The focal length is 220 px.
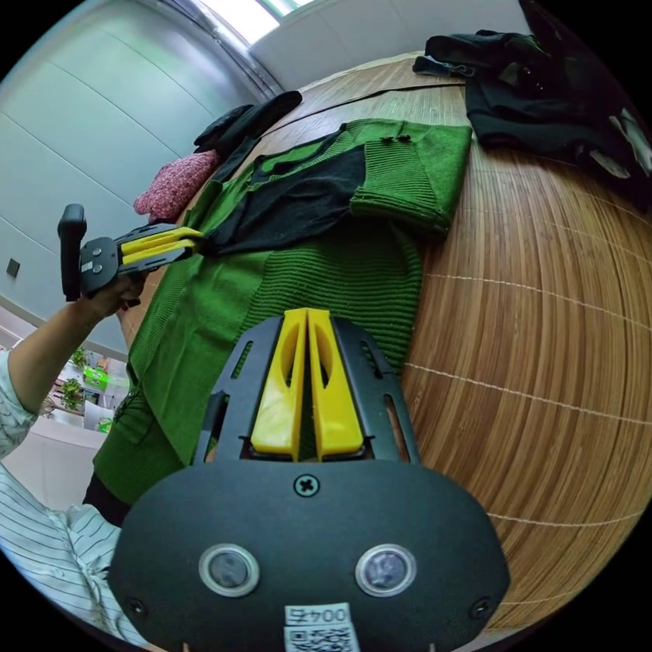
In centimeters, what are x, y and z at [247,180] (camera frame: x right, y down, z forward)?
(-17.3, -33.0, 40.6)

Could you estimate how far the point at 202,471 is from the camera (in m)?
0.044

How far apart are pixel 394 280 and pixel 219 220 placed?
39.3 centimetres

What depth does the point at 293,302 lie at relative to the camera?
192 mm

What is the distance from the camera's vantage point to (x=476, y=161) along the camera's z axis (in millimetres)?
171

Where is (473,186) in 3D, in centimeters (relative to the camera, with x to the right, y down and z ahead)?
(15.3, -13.9, 16.4)

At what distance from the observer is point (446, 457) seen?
108mm

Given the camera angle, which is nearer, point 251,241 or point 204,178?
point 251,241

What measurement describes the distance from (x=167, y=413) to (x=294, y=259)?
0.914ft

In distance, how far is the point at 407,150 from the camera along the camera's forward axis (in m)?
0.204

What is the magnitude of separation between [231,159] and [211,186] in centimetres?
28.5

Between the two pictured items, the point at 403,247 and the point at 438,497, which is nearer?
the point at 438,497

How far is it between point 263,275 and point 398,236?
15.0cm

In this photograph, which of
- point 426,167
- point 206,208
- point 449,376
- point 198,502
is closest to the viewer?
point 198,502

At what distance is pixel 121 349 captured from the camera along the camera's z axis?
1.224 meters

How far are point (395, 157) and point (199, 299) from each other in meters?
0.328

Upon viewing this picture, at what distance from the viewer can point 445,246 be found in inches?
6.31

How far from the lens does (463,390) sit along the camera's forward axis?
12.0cm

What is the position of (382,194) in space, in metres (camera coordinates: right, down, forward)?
(0.050, -0.112, 0.164)

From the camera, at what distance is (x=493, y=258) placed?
137 mm

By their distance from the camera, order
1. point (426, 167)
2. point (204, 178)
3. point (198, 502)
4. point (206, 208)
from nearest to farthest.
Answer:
point (198, 502) → point (426, 167) → point (206, 208) → point (204, 178)

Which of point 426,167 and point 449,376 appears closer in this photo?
point 449,376

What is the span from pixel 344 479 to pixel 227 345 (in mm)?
213
